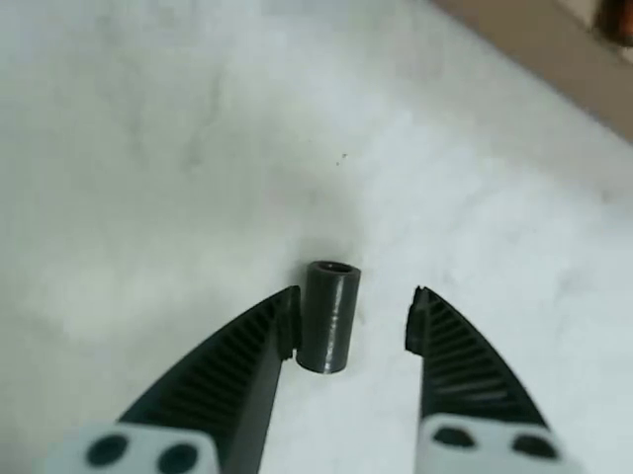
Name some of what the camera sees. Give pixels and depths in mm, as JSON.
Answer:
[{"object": "sleeve", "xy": [327, 317], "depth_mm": 134}]

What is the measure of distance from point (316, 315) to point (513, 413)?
0.065m

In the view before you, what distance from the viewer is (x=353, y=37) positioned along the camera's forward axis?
0.472 ft

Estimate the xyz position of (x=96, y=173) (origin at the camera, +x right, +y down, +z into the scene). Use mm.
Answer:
(-74, -21, 144)

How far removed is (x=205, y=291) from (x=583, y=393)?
14.8 cm

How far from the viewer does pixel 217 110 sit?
0.144m

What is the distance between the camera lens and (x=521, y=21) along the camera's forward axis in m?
0.124

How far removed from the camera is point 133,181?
0.145 metres

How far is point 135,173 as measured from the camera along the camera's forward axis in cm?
14.5

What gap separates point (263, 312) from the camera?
0.118m

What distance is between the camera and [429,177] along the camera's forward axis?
0.154 metres

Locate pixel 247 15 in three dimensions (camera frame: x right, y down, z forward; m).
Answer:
(-0.024, -0.070, 0.140)

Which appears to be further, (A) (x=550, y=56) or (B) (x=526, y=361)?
(B) (x=526, y=361)

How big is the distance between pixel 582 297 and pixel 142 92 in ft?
0.555

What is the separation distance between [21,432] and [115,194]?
92 millimetres

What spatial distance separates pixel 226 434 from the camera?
8.2 centimetres
